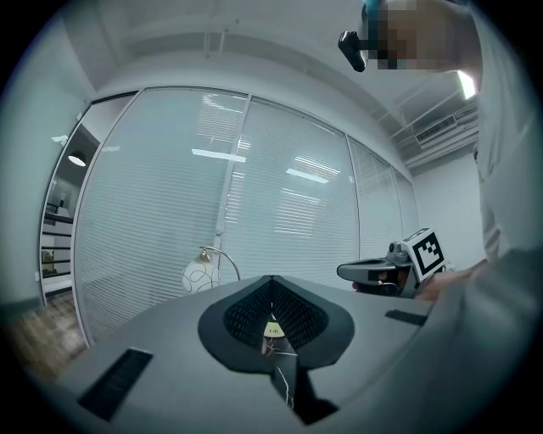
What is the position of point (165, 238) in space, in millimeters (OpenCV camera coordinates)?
(-564, 122, 563)

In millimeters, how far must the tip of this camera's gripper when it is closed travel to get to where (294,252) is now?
691

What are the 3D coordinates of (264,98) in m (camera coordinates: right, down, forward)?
(-0.060, -1.061, 0.918)

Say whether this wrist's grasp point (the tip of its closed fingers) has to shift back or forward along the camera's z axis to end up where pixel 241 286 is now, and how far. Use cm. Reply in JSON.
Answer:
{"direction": "back", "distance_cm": 1.8}

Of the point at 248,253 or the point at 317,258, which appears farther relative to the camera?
the point at 317,258

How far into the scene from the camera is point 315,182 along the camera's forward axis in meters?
0.908

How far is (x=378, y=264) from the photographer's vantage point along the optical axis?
18.9cm

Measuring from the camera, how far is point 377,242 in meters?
1.041

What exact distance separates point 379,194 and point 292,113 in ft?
4.227

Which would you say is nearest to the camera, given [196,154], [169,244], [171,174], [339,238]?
[169,244]

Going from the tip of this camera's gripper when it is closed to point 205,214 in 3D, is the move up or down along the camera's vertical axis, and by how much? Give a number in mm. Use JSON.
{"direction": "up", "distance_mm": 63}

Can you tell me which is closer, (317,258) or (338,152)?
(317,258)

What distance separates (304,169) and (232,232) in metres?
0.669

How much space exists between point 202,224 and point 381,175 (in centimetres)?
199.7

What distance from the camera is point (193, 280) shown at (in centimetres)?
32.6

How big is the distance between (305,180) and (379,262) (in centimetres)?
76.8

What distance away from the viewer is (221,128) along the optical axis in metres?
0.761

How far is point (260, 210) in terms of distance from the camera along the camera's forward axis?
2.453 ft

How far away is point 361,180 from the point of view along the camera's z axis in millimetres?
1109

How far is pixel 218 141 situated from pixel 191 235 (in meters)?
0.616

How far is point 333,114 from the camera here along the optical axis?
1.199 meters

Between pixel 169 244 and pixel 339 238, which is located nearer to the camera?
pixel 169 244

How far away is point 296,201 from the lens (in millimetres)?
830

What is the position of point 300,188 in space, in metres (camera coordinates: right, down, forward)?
(0.205, -0.188, 0.859)

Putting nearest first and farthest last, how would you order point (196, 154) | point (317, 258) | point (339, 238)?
point (196, 154), point (317, 258), point (339, 238)

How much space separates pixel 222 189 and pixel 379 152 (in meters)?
2.152

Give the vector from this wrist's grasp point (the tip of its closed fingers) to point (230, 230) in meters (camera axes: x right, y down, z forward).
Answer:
(-0.230, 0.030, 0.568)
